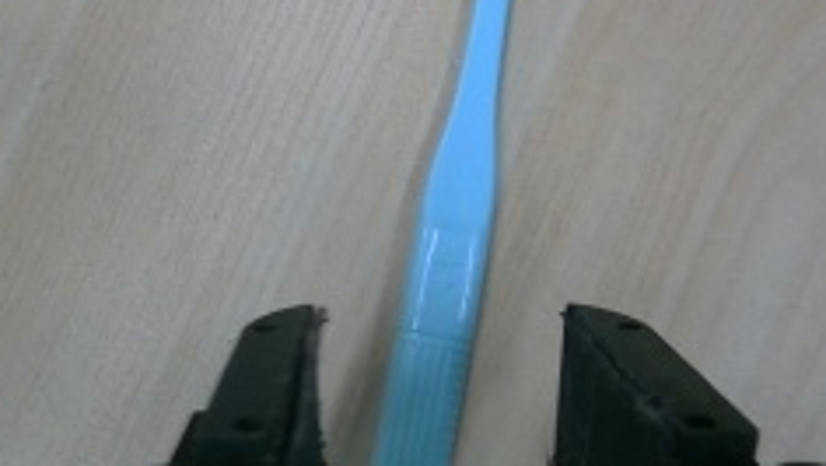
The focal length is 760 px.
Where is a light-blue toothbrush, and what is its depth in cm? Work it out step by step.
Location: (442, 327)
Endpoints: (399, 305), (478, 320)
Size in pixels = sqrt((478 - 399)^2 + (320 - 305)^2) = 80 px
Real size: about 1.3 cm
Depth = focal length * real size / size in pixels = 760 * 1.3 / 80 = 12.3 cm
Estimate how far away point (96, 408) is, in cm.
13.0
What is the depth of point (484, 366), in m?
0.130
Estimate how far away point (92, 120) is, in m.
0.132
